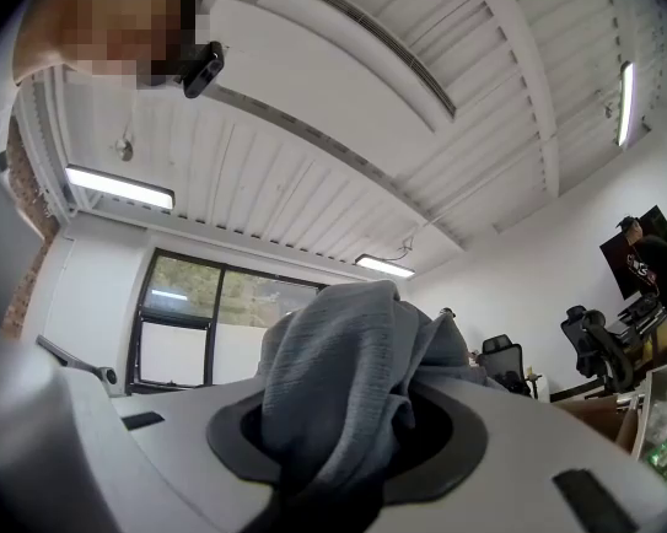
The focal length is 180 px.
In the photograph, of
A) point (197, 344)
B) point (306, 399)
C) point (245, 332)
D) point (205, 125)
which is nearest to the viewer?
point (306, 399)

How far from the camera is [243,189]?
1.80 m

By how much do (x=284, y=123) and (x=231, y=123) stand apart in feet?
1.49

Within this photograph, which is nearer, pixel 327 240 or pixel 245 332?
pixel 245 332

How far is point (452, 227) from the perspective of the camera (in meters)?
2.54

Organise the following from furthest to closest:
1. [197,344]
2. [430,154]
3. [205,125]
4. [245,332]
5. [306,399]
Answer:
[245,332]
[197,344]
[430,154]
[205,125]
[306,399]

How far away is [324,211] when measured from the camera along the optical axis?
7.186 ft

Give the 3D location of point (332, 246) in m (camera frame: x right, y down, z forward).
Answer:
(-0.020, -0.309, 2.819)

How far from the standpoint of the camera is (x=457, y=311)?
2.75 m

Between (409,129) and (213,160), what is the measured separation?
5.575 feet

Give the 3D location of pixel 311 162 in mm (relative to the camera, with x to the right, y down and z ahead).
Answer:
(-219, -972, 1615)

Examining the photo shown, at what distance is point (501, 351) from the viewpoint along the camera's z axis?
1478 millimetres

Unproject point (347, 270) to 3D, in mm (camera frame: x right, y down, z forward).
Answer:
(233, 76, 3192)

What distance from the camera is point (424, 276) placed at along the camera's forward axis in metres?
3.48

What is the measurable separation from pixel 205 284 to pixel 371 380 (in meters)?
2.81

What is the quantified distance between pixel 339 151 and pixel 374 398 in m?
1.79

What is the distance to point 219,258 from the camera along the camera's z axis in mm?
2384

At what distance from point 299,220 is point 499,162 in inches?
100.42

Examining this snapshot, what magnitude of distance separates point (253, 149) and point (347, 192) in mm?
1024

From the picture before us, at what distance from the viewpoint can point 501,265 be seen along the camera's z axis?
2282mm

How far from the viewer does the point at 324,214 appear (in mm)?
2222

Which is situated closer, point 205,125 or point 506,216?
point 205,125

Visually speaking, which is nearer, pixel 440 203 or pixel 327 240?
pixel 440 203
